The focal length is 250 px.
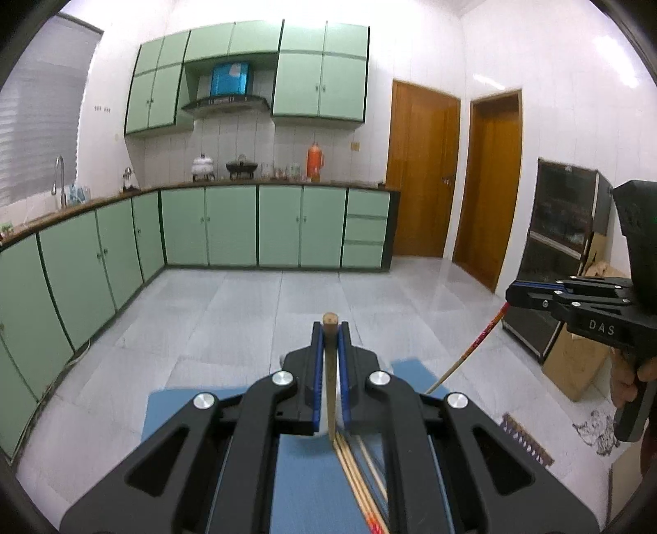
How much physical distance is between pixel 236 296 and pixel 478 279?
2.340m

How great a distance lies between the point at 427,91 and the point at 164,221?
3.026 meters

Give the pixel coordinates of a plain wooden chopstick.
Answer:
(329,370)

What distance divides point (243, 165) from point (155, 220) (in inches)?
36.58

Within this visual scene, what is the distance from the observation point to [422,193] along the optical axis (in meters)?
2.628

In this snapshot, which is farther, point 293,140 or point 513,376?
point 293,140

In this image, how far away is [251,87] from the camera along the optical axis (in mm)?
1943

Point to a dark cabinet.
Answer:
[563, 255]

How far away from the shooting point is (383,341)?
138.0 centimetres

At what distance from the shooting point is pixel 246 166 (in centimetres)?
201.7

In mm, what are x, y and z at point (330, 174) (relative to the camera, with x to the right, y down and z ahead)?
(1, -960, 2445)

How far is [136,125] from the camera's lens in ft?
5.132

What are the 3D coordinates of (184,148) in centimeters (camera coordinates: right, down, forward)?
(-154.2, -127.4, 211.5)

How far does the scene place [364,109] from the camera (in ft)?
5.983

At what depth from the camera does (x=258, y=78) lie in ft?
6.391

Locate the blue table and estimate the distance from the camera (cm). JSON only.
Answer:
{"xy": [304, 485], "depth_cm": 25.0}

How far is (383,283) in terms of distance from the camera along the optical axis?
2.128 metres

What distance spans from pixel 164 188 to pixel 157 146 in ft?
2.686

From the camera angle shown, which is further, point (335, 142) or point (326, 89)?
point (335, 142)

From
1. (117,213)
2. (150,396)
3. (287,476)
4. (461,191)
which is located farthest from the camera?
(461,191)
